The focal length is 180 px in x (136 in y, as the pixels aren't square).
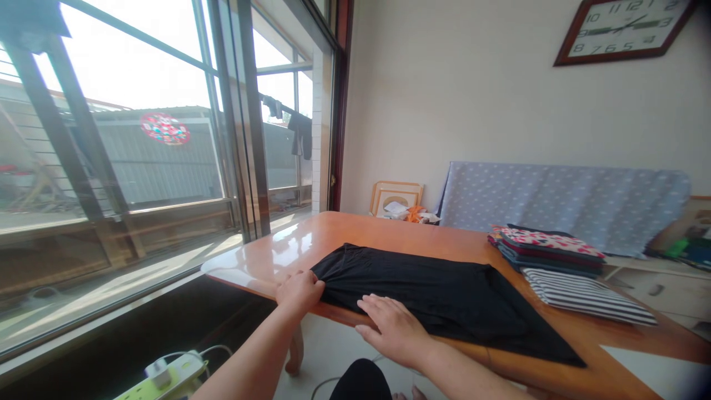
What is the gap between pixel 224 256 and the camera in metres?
0.658

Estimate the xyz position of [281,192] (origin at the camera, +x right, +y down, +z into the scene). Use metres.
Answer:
(-0.922, -0.207, 2.158)

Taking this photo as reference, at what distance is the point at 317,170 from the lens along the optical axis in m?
1.707

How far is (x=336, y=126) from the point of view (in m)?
1.508

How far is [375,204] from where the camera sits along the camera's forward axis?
6.095 feet

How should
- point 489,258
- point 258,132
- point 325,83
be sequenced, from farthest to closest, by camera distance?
point 325,83, point 258,132, point 489,258

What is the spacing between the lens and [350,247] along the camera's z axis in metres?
0.657

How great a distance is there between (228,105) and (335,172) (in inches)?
38.22

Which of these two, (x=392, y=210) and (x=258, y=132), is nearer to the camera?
(x=258, y=132)

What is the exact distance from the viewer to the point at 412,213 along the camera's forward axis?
160.2cm

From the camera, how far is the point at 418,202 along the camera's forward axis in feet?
5.701

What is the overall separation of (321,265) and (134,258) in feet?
8.776

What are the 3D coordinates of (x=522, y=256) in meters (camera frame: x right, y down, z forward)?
(0.529, 0.219, 0.567)

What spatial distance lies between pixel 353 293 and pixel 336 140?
1541 millimetres

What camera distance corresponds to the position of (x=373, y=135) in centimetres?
168.1

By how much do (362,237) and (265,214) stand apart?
563 mm

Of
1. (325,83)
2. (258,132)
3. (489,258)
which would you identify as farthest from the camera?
(325,83)

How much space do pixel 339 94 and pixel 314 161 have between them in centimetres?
73.0

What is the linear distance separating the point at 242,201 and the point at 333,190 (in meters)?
0.899

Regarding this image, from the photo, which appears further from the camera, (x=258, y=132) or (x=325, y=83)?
(x=325, y=83)

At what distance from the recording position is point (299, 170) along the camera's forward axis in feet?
11.613

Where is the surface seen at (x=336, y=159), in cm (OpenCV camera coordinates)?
(-18.6, -54.6, 159.2)
